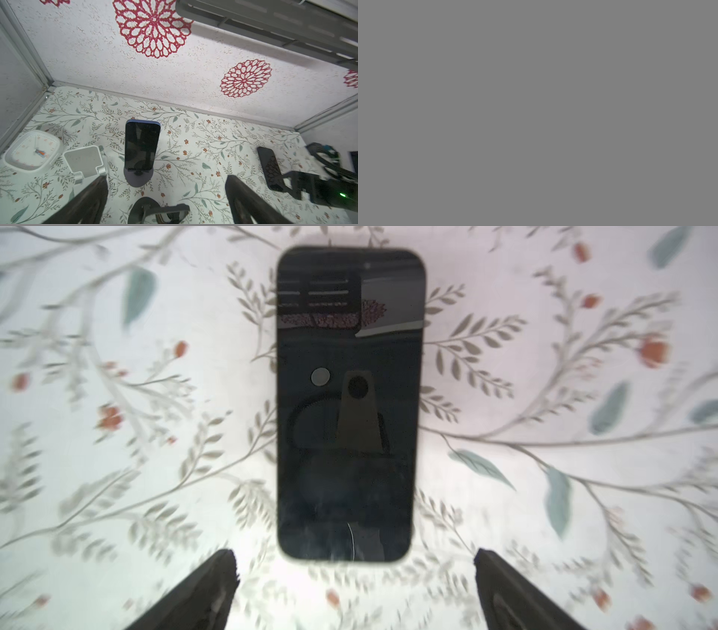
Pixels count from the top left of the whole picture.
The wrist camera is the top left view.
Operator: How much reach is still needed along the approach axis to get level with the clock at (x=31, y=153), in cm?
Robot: 16.9
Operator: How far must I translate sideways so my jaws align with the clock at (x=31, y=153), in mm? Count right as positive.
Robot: -341
